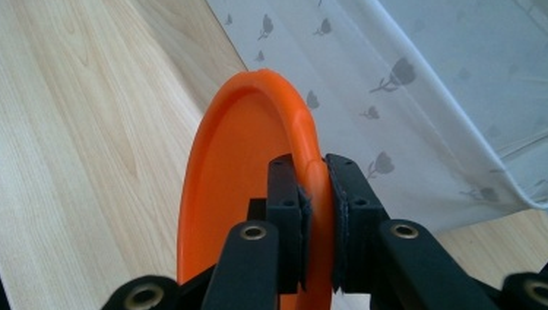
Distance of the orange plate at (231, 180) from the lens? About 0.203 m
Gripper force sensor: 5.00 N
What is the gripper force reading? 5.00 N
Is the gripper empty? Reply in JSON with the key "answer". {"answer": "no"}
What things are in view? Orange plate, black gripper, white patterned fabric, wooden surface
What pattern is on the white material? Grey flowers
